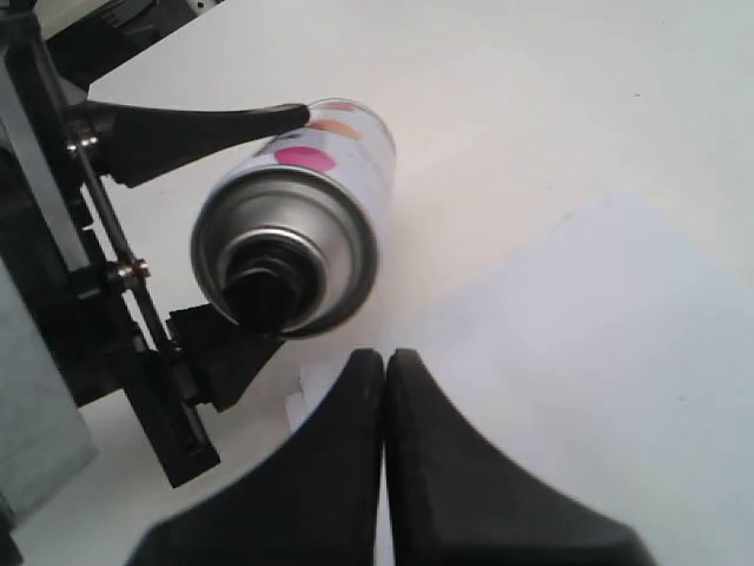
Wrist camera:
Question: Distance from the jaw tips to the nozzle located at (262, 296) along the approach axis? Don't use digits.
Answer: Forty-six millimetres.

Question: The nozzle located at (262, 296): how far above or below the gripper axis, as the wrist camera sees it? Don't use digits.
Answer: Up: eight millimetres.

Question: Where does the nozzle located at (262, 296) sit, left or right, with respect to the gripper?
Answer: Left.

